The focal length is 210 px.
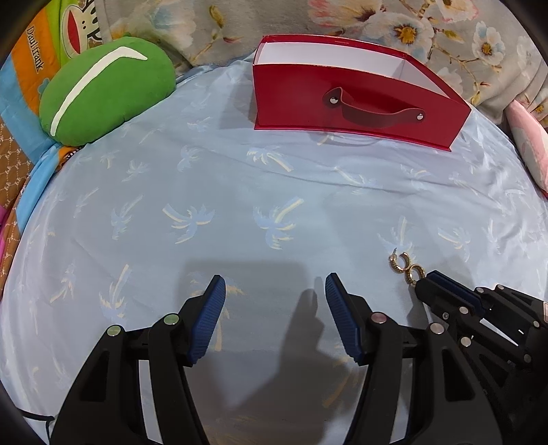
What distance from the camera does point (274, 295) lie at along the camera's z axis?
0.136 meters

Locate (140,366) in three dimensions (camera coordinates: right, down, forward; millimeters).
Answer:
(-94, 102, 100)

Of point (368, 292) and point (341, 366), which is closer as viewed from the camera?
point (341, 366)

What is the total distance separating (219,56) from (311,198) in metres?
0.505

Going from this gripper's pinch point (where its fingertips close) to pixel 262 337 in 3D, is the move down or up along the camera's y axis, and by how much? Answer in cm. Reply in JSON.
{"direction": "down", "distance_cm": 3.8}

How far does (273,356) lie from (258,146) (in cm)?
21.1

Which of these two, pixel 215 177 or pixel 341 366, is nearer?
pixel 341 366

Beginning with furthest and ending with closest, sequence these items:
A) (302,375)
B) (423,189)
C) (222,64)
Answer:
(222,64), (423,189), (302,375)

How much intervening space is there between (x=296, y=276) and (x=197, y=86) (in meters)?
0.426

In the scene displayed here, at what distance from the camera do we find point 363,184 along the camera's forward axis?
19.6 centimetres

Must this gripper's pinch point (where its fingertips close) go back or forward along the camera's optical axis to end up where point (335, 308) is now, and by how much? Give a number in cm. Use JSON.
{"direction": "back", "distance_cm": 3.0}

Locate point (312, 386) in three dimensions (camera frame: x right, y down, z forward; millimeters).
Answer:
(23, 101, 99)

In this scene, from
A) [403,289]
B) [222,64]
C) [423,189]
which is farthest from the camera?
[222,64]

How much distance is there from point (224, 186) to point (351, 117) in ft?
0.538

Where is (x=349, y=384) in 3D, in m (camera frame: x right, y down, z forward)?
(0.047, 0.102, 0.097)

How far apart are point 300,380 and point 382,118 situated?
0.262m

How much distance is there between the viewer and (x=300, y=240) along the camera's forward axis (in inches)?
6.32

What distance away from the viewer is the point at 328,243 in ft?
0.519

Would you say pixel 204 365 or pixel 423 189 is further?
pixel 423 189

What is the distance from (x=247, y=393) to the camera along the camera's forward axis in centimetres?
9.7

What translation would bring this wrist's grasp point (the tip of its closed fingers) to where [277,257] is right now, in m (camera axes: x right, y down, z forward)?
(0.003, -0.009, 0.022)

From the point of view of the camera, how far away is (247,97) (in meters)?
0.323

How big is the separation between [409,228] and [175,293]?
0.202 meters

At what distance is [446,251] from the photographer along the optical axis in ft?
0.484

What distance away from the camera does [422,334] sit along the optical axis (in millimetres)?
63

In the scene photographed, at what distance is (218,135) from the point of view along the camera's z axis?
0.253 m

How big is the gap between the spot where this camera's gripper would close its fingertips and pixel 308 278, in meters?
0.028
